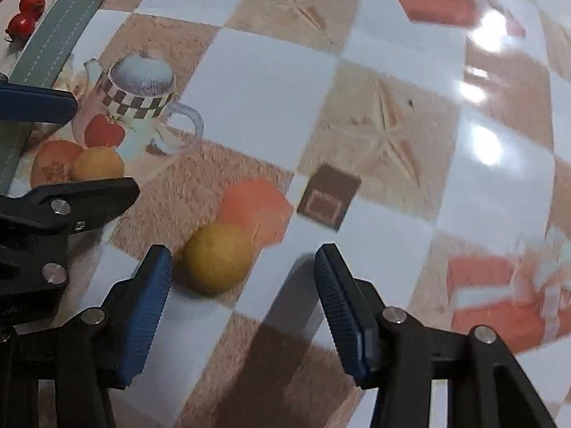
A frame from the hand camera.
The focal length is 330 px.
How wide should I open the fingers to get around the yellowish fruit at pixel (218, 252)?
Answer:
approximately 2.5 cm
